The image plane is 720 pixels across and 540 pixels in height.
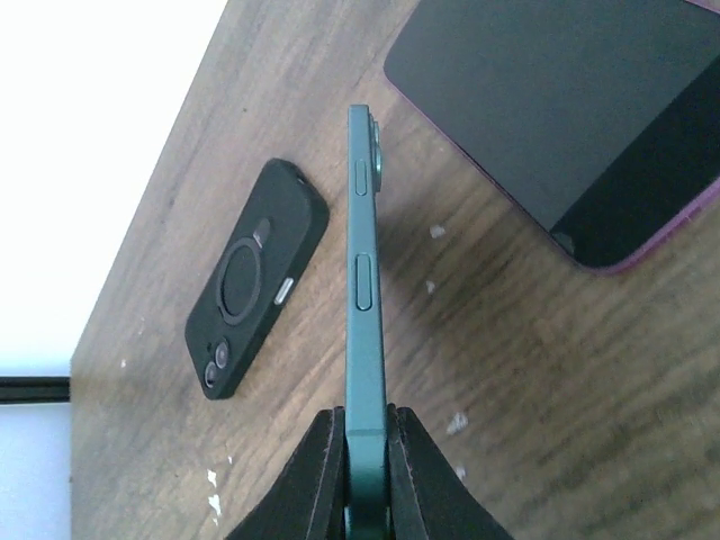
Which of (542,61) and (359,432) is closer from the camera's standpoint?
(359,432)

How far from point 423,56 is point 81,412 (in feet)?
1.982

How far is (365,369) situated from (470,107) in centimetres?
12.3

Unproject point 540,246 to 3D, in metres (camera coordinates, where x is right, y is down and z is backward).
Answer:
(0.059, -0.009, -0.148)

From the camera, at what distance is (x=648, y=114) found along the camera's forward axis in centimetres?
12.3

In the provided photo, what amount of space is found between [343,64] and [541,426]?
0.699ft

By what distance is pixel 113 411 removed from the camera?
18.21 inches

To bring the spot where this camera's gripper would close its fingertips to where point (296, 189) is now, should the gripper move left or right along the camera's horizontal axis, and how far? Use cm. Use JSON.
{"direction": "left", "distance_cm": 3.8}

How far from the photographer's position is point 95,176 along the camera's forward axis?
477 millimetres

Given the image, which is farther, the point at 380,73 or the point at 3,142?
the point at 3,142

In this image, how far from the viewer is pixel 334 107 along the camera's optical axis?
0.250 metres

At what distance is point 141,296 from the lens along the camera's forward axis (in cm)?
45.4

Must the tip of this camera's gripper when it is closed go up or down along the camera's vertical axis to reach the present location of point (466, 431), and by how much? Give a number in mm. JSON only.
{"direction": "down", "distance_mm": 22}

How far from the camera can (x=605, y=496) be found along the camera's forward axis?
122mm

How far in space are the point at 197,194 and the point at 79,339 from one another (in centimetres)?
40.1

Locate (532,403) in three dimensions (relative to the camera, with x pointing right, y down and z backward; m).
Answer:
(0.054, 0.042, -0.142)

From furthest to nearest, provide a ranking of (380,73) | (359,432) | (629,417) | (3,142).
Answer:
(3,142) → (380,73) → (629,417) → (359,432)

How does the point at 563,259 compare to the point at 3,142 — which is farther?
the point at 3,142

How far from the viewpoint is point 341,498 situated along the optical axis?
74 mm

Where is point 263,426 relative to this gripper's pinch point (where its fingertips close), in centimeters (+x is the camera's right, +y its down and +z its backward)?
(-5.8, 5.3, -15.6)

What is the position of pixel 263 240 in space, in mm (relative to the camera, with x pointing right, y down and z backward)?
(-60, -20, -262)

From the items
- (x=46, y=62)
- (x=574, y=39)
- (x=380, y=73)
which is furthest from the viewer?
(x=46, y=62)

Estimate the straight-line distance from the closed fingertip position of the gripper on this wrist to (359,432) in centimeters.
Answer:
1.8

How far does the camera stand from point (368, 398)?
0.082 metres

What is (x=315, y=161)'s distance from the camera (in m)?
0.256

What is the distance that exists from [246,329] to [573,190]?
19.4cm

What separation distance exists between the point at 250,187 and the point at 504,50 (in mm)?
202
